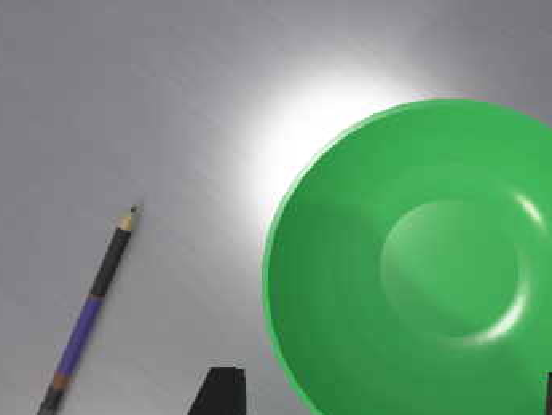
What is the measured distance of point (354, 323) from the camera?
0.358 m

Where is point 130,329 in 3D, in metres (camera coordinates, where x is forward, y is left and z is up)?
(0.401, 0.077, -0.064)

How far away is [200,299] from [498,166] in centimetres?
17.0

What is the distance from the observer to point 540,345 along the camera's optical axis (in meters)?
0.335

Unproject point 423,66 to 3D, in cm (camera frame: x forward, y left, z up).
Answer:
(34.4, -7.3, 7.0)

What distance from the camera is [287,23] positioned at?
35.9 cm

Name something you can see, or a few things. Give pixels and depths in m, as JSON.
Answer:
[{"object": "bowl", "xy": [450, 284], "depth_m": 0.350}, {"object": "pencil", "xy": [85, 321], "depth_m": 0.398}]

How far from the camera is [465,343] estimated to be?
0.352 m

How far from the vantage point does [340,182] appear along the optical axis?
1.109ft

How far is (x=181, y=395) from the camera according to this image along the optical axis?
0.398m

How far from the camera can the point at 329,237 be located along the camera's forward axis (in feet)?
1.150

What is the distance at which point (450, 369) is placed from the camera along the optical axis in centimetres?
35.2
